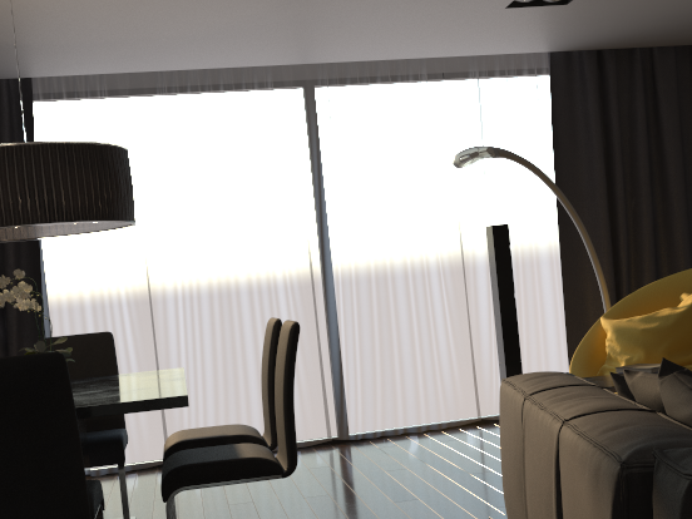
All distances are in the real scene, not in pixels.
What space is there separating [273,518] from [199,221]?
264 cm

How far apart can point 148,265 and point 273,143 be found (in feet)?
3.87

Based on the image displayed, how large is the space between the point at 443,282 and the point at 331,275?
32.0 inches

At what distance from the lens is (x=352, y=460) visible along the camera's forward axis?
22.1 feet

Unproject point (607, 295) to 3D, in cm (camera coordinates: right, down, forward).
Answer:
(164, 23, 692)

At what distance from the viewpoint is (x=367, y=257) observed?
7560 mm

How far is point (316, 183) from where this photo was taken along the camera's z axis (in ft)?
24.8

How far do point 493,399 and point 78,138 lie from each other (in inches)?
132

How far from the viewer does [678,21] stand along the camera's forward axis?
6905 mm

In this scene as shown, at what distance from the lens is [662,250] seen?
7870mm

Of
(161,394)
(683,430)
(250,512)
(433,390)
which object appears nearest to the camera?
(683,430)

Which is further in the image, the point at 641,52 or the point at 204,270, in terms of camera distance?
the point at 641,52

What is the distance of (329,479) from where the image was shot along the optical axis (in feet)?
20.2

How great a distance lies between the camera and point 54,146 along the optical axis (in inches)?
163

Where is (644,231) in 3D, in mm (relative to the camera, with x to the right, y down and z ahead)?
(2095, -195, 7735)

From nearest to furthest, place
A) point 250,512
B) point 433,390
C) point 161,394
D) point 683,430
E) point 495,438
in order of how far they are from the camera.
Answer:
point 683,430 < point 161,394 < point 250,512 < point 495,438 < point 433,390

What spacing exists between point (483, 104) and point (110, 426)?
3.75m

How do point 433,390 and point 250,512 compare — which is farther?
point 433,390

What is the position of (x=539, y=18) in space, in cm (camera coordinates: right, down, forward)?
(112, -139, 642)

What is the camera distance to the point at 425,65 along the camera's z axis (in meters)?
7.72

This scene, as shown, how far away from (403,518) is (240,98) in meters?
3.51

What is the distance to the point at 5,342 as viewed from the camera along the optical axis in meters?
6.88

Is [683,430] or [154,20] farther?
[154,20]
